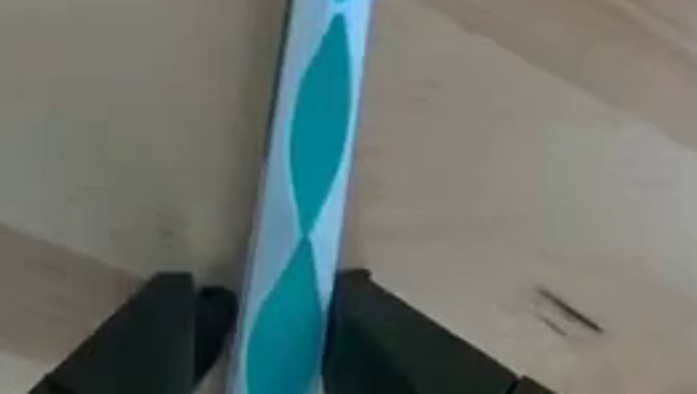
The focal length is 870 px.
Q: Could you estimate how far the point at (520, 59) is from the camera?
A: 9.6 cm
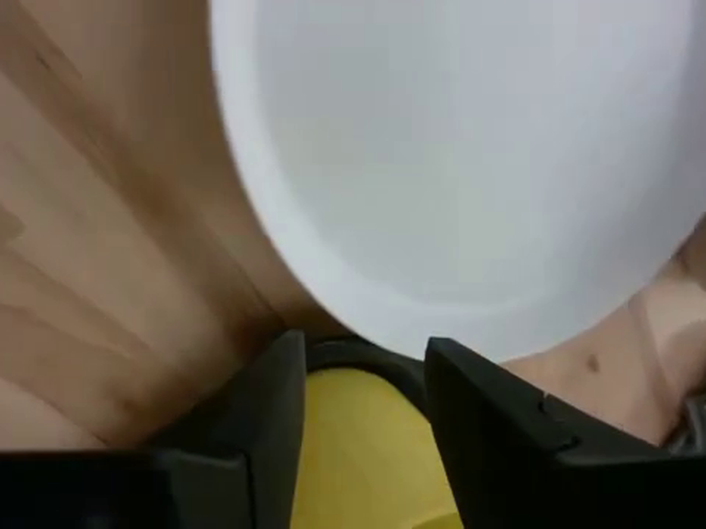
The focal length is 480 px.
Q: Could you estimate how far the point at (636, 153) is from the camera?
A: 27.6 cm
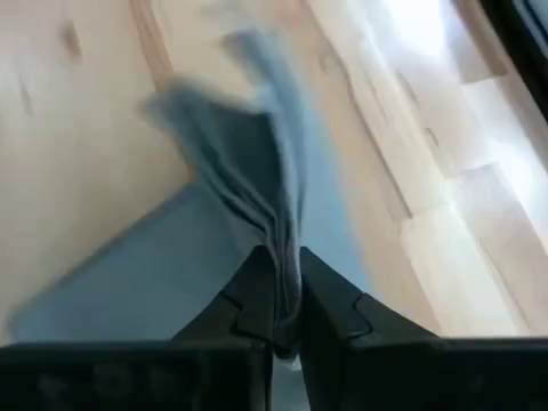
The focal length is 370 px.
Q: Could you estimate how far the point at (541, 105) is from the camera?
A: 25.6 cm
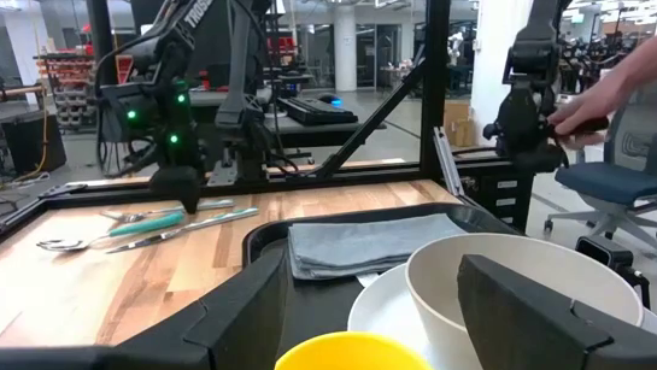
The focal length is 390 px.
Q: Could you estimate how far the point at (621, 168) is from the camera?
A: 213.3 cm
